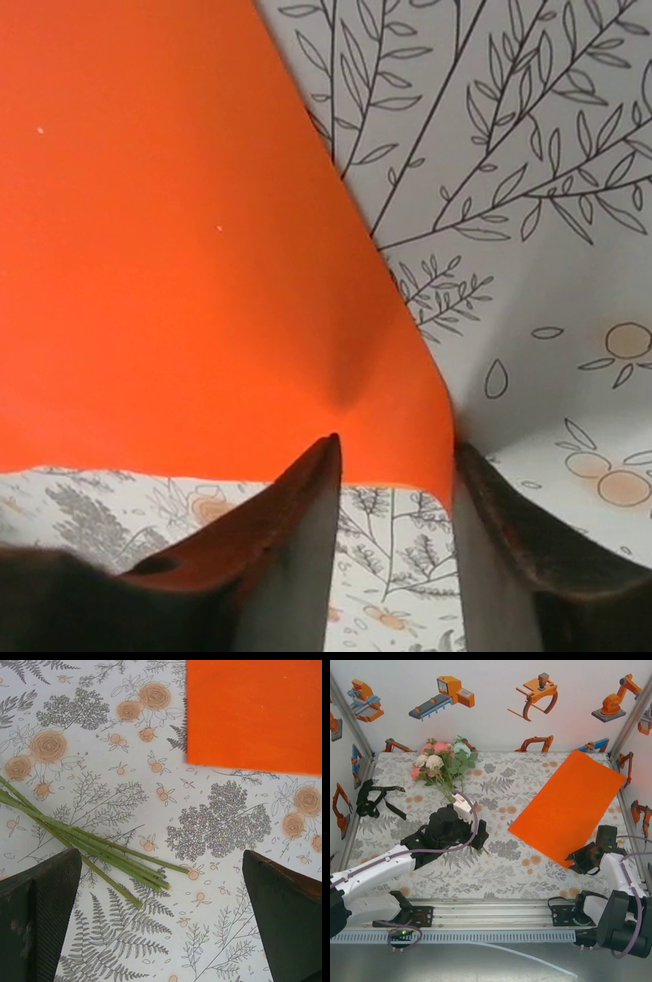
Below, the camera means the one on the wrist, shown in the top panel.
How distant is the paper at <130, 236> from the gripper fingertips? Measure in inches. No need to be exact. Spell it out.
three inches

